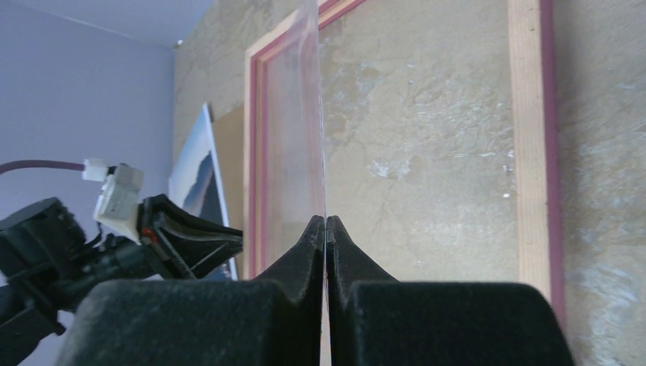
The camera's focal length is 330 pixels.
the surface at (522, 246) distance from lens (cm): 18.5
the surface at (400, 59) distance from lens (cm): 25.9
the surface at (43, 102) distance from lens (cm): 65.1
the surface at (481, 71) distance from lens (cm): 20.9
